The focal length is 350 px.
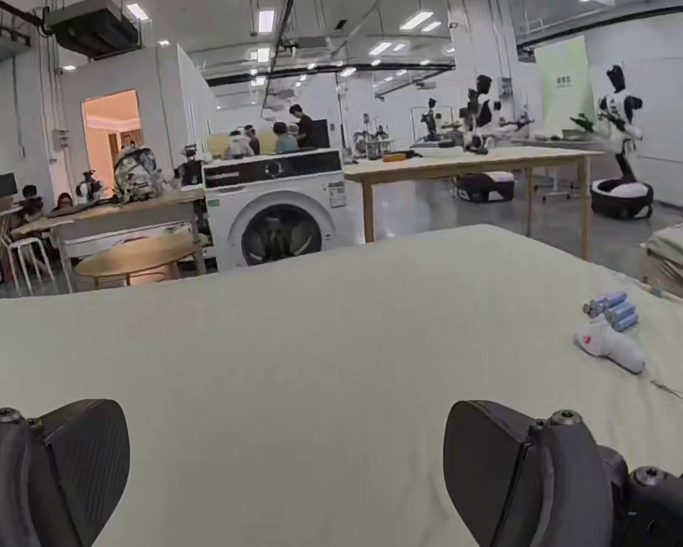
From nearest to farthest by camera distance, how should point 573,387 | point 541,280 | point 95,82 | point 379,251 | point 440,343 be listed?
point 573,387
point 440,343
point 541,280
point 379,251
point 95,82

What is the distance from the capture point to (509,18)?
203.07 inches

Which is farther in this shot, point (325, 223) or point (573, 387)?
point (325, 223)

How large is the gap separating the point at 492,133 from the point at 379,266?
3.814 m

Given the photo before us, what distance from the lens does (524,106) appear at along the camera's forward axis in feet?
18.690

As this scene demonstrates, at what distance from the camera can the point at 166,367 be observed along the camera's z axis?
522 millimetres

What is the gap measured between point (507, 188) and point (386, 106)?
15.587 feet

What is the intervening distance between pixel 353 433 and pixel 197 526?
0.654 feet

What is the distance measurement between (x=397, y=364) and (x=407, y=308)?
0.578 feet

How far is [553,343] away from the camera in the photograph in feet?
1.649

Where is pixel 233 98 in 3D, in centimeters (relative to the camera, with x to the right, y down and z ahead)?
(-248.3, -416.0, 742.6)

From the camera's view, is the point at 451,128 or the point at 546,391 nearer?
the point at 546,391

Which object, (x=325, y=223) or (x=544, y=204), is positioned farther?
(x=544, y=204)

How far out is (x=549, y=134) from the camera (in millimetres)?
4112

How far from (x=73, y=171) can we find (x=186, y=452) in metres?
6.785

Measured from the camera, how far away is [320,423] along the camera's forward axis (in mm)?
411

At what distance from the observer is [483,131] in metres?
3.895

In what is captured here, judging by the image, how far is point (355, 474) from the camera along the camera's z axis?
33.6 centimetres

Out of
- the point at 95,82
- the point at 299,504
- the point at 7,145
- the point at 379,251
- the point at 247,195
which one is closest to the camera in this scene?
the point at 299,504

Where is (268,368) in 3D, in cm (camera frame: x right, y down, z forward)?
(-10.8, 14.7, 52.1)

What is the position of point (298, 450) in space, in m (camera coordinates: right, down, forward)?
(-0.043, 0.201, 0.370)

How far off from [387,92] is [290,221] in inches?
293.62

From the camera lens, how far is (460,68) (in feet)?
19.176
